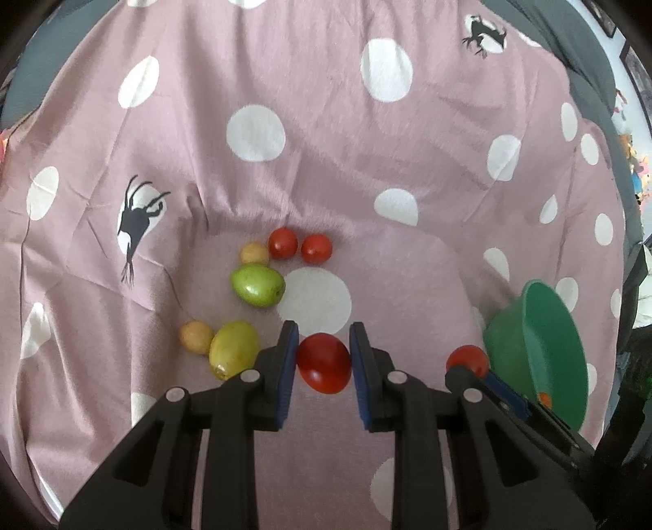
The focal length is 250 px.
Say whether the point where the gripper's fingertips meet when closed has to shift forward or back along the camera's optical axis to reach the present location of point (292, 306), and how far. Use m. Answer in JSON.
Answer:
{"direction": "forward", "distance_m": 0.079}

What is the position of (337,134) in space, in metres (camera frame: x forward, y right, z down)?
(0.254, 0.012, -0.148)

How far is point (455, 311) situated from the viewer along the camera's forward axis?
0.740 ft

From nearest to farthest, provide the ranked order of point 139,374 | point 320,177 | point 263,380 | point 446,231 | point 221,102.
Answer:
point 263,380 < point 139,374 < point 221,102 < point 320,177 < point 446,231

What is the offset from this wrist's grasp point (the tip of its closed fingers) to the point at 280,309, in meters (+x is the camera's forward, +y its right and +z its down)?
(0.074, -0.038, 0.001)

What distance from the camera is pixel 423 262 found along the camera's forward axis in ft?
0.856

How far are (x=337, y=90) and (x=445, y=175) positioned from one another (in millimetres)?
170

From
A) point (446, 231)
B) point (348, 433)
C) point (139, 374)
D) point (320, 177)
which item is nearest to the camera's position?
point (139, 374)

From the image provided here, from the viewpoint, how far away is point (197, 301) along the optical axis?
0.183 metres

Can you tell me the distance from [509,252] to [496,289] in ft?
0.392

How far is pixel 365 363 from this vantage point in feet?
0.279

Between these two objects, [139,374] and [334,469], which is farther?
[334,469]

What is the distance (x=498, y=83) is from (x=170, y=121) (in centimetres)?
37.8

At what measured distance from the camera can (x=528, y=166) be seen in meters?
0.258

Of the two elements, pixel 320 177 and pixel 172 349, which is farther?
pixel 320 177

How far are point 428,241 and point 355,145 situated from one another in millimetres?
139

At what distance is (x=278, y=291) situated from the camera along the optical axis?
0.615 ft

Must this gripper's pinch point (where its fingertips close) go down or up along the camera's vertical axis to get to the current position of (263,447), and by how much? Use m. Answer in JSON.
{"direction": "down", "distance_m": 0.089}

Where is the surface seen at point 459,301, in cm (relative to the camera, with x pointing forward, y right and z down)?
(22.9, 13.6, 3.6)

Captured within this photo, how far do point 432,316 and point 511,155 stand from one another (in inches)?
9.83

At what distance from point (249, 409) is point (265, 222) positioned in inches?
7.19

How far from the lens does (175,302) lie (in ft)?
0.534

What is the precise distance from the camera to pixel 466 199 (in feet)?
1.001

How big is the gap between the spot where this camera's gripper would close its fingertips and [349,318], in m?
0.091

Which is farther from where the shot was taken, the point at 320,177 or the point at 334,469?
the point at 320,177

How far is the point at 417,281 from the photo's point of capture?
253 mm

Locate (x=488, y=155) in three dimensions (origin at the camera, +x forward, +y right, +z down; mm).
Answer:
(253, 212, -144)
